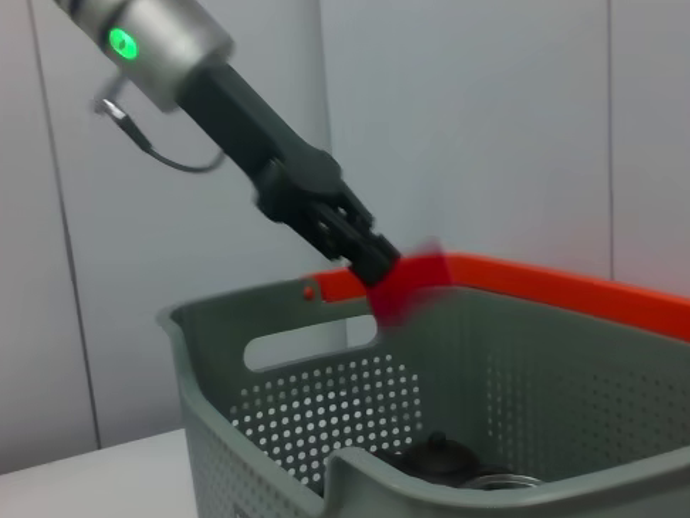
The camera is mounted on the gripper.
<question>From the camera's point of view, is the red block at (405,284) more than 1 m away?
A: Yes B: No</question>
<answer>B: No</answer>
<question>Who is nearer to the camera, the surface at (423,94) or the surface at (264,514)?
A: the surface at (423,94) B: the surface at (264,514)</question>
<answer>B: the surface at (264,514)</answer>
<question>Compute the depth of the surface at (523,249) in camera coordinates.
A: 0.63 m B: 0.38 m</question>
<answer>A: 0.63 m</answer>
